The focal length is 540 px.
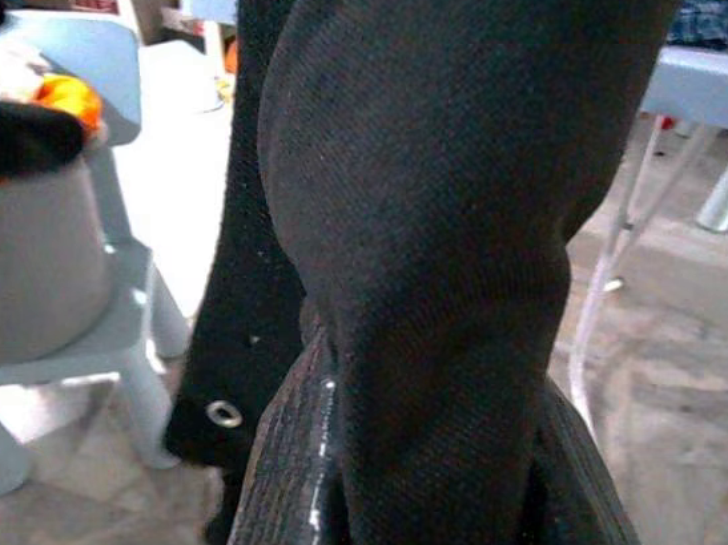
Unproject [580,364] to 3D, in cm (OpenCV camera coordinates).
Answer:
(39.4, 16.8, 98.0)

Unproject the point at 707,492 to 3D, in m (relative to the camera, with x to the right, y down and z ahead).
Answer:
(0.599, 0.384, 0.940)

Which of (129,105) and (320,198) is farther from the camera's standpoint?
(129,105)

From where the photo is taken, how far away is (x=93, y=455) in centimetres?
94.6

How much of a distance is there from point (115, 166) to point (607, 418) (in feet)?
3.299

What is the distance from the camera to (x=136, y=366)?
31.77 inches

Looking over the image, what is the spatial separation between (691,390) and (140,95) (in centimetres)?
117.9

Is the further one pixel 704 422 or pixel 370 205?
pixel 704 422

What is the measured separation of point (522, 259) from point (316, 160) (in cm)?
2.5

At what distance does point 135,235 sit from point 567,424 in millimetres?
976

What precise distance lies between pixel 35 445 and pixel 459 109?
1.128 meters

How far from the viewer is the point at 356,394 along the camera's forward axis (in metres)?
0.056

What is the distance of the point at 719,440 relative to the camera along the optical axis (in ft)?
3.342

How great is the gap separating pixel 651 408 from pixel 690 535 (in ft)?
0.800

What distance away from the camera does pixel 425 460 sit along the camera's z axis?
0.181ft

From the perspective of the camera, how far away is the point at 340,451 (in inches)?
2.30

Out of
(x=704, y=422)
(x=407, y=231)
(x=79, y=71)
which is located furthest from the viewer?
(x=704, y=422)

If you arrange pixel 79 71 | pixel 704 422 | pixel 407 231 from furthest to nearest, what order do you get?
pixel 704 422, pixel 79 71, pixel 407 231

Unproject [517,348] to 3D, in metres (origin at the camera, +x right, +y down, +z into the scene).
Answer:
(0.016, 0.008, 0.057)

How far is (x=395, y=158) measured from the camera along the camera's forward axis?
5.4cm

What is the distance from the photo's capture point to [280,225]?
7.1 cm

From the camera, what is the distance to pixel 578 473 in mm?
62
